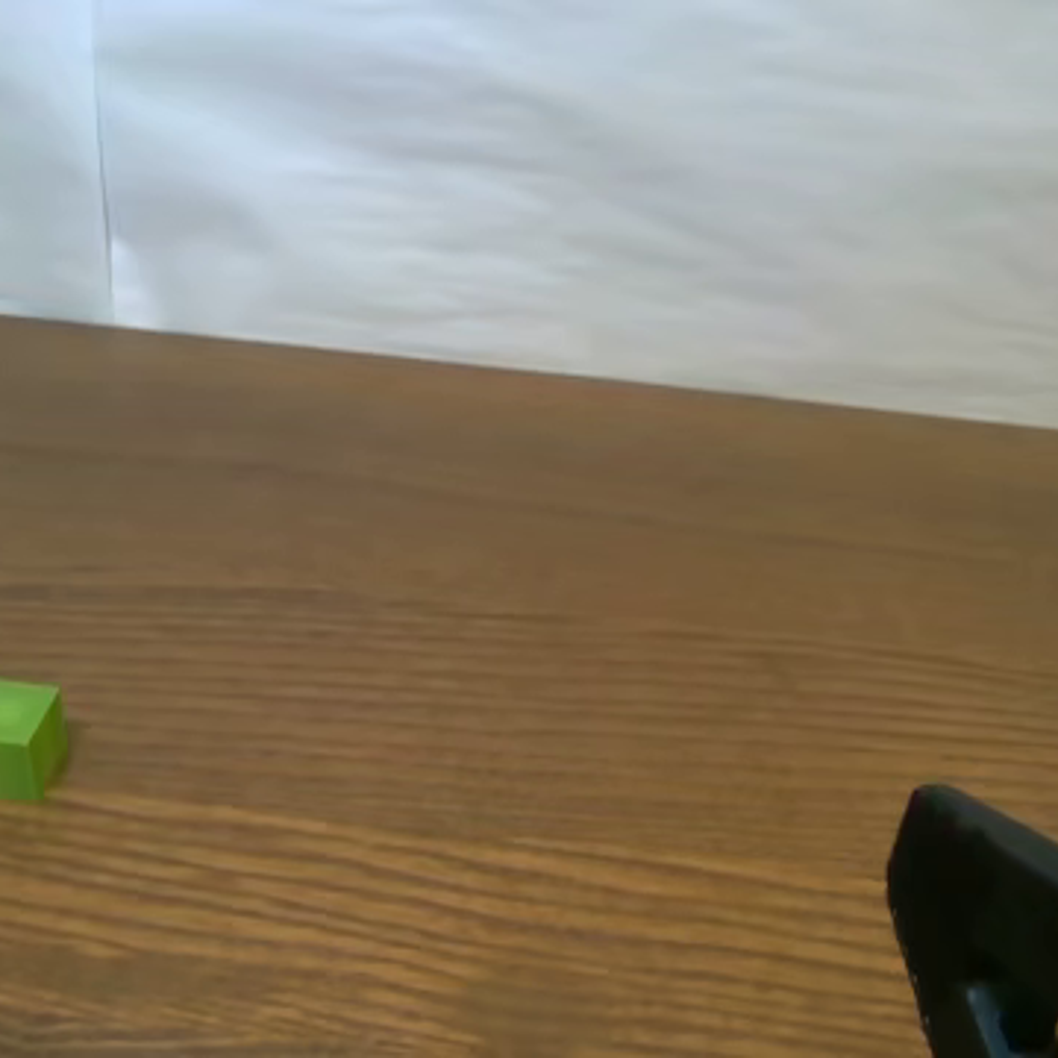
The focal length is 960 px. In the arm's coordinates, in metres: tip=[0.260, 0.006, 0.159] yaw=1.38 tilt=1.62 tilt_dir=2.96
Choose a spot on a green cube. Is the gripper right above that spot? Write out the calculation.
Green cube: at (10, 733)
Going straight down, the gripper lands: below the picture
Offset right in the picture ≈ -0.126 m
Offset up in the picture ≈ 0.142 m
Picture right, in the arm's axes = (cos(yaw), sin(yaw)) = (cos(1.38), sin(1.38)) = (0.190, 0.982)
Picture up, in the arm's axes = (-sin(yaw), cos(yaw)) = (-0.982, 0.190)
Move = offset right × picture right + offset up × picture up = -0.126 × (0.190, 0.982) + 0.142 × (-0.982, 0.190) = (-0.163, -0.097) m
Target = tip + move = (0.260, 0.006) + (-0.163, -0.097) = (0.097, -0.091) m
Distance to move = √((-0.163)² + (-0.097)²) = 0.190 m
Lined up (within 0.02 m)? 0.190 ≥ 0.02, so no
